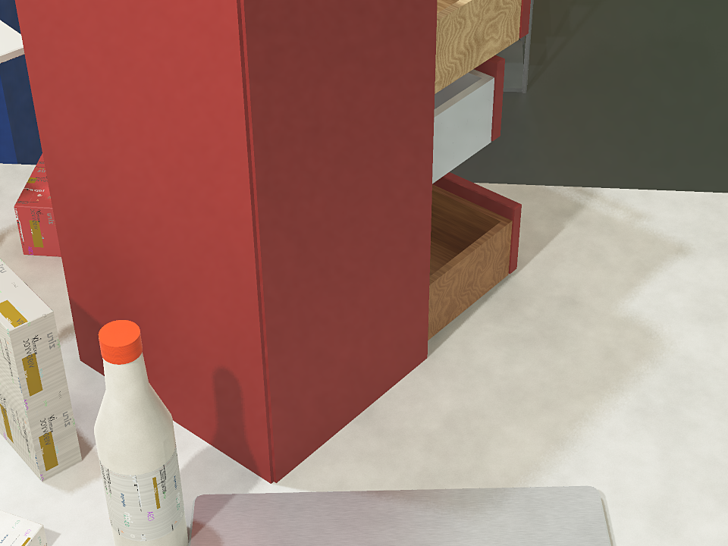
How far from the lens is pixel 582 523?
1.135 meters

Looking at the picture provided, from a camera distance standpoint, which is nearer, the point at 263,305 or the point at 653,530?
the point at 263,305

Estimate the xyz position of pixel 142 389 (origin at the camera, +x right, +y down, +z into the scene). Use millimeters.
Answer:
(-164, 86, 1014)

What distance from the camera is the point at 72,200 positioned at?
1.177 meters

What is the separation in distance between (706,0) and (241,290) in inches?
96.70

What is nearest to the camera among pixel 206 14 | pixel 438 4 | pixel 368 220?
pixel 206 14

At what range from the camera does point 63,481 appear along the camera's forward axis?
1.193m

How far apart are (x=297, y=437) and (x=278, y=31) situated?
0.391 metres

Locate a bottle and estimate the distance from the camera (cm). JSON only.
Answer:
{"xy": [136, 447], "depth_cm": 102.6}

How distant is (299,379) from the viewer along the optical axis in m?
1.150

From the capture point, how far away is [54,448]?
3.877 feet

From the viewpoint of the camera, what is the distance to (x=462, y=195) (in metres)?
1.394

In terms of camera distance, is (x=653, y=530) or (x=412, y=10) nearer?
(x=412, y=10)

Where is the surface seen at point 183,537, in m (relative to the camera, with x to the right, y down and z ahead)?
(-0.147, 0.215, 1.117)

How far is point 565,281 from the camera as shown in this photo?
4.616 ft

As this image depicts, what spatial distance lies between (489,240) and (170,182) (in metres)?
0.393

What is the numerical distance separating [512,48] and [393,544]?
2.092m

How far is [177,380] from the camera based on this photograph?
1.209 m
